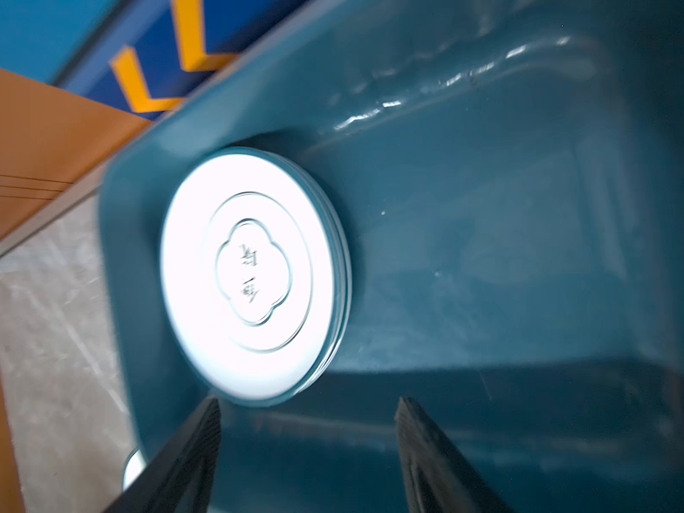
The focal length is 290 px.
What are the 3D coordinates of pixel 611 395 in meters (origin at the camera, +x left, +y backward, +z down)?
(-0.132, -0.163, 0.064)

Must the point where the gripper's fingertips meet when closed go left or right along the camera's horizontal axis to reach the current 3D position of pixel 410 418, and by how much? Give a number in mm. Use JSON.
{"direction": "right", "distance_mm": 32}

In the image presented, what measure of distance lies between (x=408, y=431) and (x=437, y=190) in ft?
0.434

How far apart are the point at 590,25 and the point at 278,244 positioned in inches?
7.43

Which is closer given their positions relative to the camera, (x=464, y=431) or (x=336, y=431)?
(x=464, y=431)

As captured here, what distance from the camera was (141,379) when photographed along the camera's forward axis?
8.82 inches

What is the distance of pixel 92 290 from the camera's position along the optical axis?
1.150 feet

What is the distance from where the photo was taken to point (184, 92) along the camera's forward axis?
0.921 feet

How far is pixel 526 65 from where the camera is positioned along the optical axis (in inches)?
6.21

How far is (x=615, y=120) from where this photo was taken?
150 mm

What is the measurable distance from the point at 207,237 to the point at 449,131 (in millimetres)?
189

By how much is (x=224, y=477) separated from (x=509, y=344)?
0.214 meters

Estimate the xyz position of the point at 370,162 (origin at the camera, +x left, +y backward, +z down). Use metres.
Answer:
(-0.018, -0.194, -0.059)

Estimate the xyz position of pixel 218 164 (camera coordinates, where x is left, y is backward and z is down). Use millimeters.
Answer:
(93, -203, -64)

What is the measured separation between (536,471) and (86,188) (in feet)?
1.711

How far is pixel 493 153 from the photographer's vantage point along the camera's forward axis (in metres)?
0.170

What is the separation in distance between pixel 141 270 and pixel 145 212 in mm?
49

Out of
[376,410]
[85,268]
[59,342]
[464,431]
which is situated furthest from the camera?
[59,342]

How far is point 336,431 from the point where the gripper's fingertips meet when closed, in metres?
0.147

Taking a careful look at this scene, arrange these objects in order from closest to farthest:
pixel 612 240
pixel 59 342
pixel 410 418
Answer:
pixel 410 418 → pixel 612 240 → pixel 59 342

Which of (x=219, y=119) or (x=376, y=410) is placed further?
(x=376, y=410)

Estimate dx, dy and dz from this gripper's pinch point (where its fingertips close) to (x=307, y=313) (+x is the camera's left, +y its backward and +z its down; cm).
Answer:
(1.1, -9.4, -1.3)

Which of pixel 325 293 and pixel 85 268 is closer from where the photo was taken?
pixel 325 293

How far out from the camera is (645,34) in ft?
0.430

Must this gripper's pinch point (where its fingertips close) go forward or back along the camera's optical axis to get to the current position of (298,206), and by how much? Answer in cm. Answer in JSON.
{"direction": "forward", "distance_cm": 8.6}

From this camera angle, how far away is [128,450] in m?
0.348

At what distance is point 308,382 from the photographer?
0.625 ft
